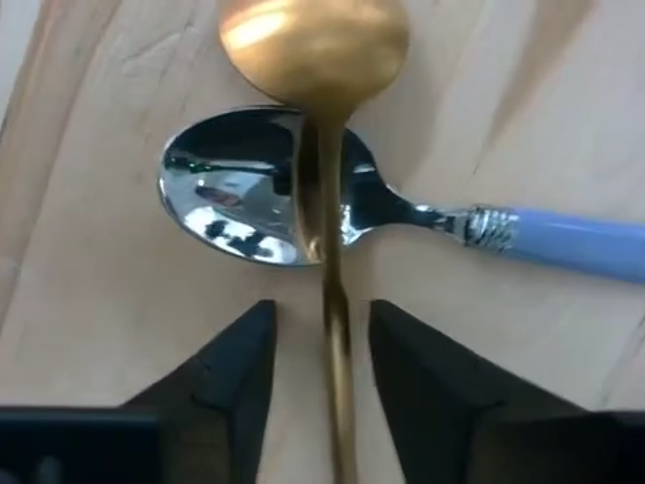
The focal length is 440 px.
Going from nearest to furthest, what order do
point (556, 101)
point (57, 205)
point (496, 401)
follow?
point (496, 401) → point (57, 205) → point (556, 101)

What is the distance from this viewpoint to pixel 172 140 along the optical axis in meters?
0.085

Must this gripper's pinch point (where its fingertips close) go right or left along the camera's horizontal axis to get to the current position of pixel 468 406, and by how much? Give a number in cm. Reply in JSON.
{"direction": "right", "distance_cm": 1.9}

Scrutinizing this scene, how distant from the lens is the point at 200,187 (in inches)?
3.41

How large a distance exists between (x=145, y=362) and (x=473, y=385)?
7.0 centimetres

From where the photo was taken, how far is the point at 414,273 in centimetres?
10.6

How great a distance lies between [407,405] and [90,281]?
0.069 m

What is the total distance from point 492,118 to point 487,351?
0.059 m

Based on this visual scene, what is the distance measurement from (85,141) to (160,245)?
0.084ft

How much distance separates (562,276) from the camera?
118mm

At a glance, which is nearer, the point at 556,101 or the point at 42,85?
the point at 42,85

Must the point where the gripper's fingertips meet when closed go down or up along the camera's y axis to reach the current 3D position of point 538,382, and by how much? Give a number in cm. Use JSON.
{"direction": "down", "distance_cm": 1.9}

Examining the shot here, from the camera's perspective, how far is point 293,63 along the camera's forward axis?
0.265ft

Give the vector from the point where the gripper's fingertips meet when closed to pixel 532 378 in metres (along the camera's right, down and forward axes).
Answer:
(0.056, 0.017, 0.013)

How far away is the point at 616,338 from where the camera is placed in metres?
0.127

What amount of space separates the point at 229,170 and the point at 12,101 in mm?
44

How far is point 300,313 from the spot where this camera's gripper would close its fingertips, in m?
0.010

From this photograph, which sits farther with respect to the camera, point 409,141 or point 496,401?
point 409,141

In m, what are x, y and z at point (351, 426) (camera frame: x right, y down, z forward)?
(0.007, 0.045, 0.106)

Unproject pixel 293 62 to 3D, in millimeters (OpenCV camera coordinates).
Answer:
(-6, -33, 81)

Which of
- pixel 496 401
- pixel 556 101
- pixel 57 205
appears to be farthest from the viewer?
pixel 556 101

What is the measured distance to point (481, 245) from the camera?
0.106 m

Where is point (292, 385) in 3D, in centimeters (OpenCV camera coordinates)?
(-0.8, 3.5, 10.7)

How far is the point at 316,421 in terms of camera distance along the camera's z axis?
4.35 inches

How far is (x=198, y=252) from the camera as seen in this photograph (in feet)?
0.307

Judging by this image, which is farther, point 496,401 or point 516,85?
point 516,85

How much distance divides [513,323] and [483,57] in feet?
0.219
